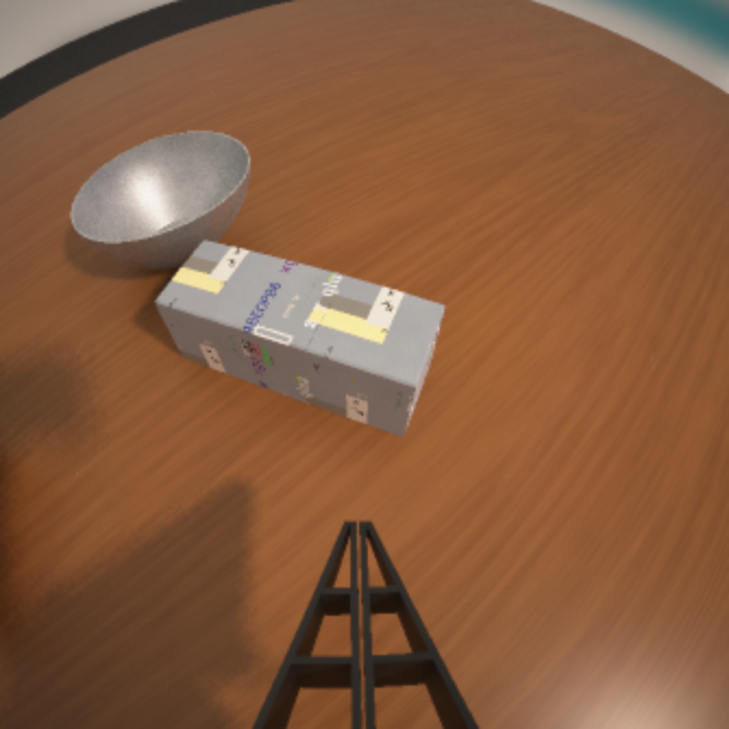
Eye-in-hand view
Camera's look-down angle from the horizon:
57 degrees
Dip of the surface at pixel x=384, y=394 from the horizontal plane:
90 degrees
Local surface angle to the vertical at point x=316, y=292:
90 degrees
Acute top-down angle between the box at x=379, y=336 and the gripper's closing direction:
23 degrees
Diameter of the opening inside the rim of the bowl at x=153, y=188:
9.8 cm
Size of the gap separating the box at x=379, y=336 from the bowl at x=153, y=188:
0.8 cm
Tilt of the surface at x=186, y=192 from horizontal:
49 degrees
